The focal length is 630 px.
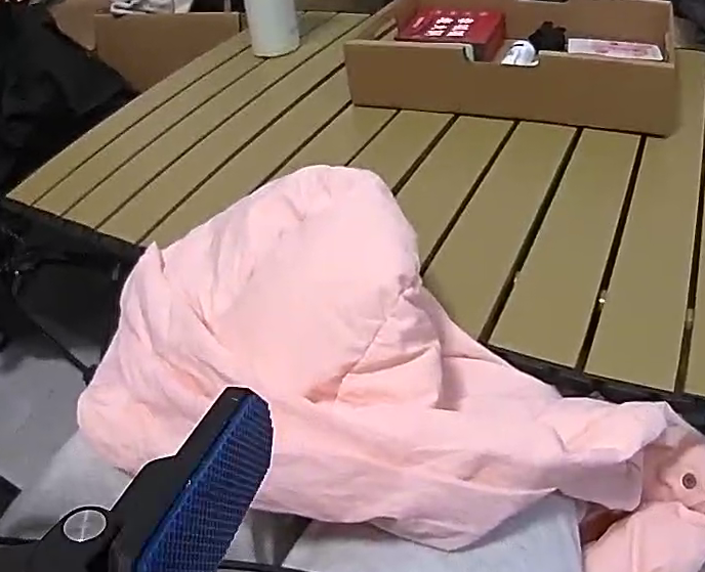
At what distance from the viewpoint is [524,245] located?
0.429 m

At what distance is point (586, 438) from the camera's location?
0.273 meters

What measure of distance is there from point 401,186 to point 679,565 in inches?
13.70

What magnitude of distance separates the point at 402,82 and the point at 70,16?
1039mm

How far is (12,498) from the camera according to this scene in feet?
1.138

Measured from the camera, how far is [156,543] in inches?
3.11

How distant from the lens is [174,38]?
97.8cm

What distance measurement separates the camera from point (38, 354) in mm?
1125

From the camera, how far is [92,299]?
3.702 feet

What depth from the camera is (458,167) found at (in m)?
0.510

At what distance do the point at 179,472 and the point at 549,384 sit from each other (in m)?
0.287

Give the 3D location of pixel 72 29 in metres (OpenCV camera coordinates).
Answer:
(-0.657, -0.541, 1.236)

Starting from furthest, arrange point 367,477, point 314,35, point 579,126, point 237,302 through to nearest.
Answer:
point 314,35
point 579,126
point 237,302
point 367,477

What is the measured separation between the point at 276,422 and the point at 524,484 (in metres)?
0.108

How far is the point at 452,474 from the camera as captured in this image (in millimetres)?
247

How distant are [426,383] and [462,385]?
45 mm

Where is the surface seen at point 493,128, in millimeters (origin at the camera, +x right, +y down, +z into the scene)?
(126, -144, 551)

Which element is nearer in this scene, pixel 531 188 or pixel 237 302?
pixel 237 302

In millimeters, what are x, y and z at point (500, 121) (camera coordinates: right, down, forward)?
(134, -152, 556)

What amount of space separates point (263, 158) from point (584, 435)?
0.393m

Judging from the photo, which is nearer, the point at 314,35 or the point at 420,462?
the point at 420,462

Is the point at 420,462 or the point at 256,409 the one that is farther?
the point at 420,462

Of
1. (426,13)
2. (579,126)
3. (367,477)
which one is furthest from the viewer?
(426,13)
